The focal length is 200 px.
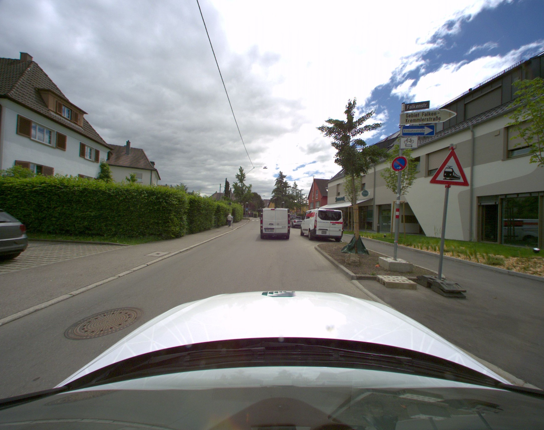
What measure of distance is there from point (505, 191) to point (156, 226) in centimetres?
1816

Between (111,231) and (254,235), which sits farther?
(254,235)

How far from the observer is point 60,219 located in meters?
9.19

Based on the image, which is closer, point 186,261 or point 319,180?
point 186,261

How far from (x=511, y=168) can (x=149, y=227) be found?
18634mm

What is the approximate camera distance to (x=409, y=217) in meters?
18.5

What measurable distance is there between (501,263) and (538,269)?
736 mm

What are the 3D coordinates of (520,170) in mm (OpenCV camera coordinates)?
(12153, -2134, 10107)

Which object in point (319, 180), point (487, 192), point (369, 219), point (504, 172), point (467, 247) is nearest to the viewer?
point (467, 247)

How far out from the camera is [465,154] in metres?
12.7

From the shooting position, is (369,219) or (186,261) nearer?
(186,261)

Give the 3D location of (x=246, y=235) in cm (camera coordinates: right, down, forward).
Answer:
(-218, 156, 1507)

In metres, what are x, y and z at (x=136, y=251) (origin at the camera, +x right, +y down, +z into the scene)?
(-5.12, 1.36, 7.48)

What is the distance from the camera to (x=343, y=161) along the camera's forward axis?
7.76 meters

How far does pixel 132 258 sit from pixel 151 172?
30.2 meters

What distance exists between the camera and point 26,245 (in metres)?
5.35

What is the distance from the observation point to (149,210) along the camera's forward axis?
10006 millimetres

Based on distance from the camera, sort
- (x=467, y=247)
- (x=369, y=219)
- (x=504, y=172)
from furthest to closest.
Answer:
(x=369, y=219)
(x=504, y=172)
(x=467, y=247)

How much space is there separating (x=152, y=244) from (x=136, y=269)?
3670 mm

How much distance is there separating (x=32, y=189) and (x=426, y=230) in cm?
2287

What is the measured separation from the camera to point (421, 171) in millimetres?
15744

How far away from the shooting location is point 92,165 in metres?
19.7

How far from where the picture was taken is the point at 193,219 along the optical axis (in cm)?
1406
